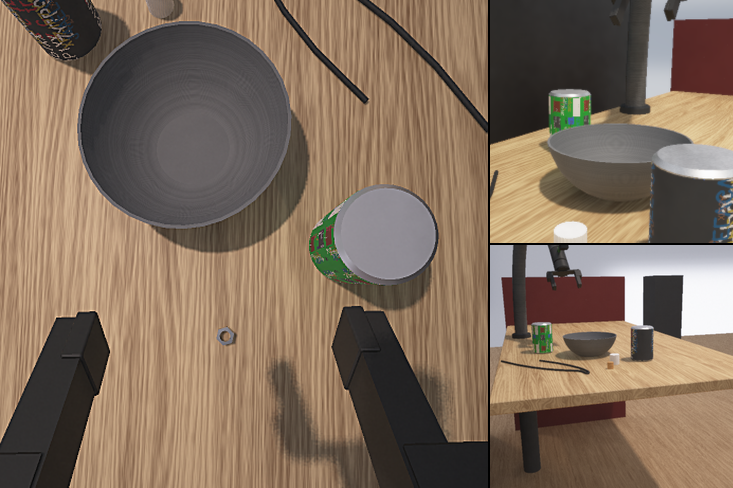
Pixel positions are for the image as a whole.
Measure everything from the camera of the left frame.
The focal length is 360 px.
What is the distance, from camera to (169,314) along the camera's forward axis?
1.194ft

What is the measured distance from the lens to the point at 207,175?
37.4 cm

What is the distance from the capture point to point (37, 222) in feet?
1.222

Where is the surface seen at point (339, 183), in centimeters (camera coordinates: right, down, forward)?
(9.7, -6.3, 37.7)

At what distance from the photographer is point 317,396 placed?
1.172 feet

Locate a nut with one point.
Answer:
(224,341)

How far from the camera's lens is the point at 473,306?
36.6 cm

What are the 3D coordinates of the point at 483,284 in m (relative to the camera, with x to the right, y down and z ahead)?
(0.234, 0.039, 0.368)

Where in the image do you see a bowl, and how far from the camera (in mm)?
[184,123], 379 mm

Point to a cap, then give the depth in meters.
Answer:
(159, 1), 0.371 meters

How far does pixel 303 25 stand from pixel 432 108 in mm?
165

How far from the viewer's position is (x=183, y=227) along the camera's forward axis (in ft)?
0.992

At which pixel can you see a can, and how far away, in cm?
[376, 237], 26.1 cm

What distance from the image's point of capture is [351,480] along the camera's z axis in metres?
0.350

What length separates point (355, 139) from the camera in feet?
1.253
